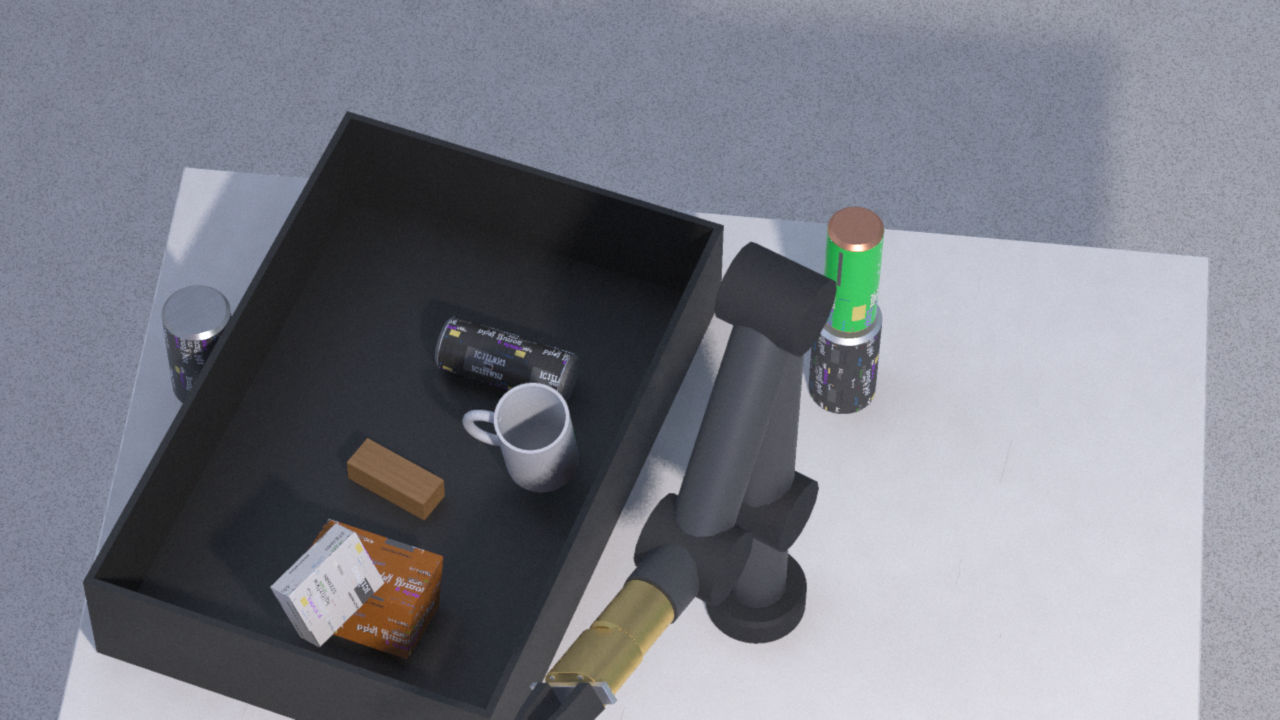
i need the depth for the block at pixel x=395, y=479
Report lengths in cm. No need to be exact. ~367 centimeters.
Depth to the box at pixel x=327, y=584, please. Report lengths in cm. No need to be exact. ~348 centimeters.
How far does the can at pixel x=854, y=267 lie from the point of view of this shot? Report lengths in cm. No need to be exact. ~357 centimeters.
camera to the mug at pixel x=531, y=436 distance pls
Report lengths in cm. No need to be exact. ~368 centimeters.
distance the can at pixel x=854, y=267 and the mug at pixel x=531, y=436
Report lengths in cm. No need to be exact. ~36 centimeters.
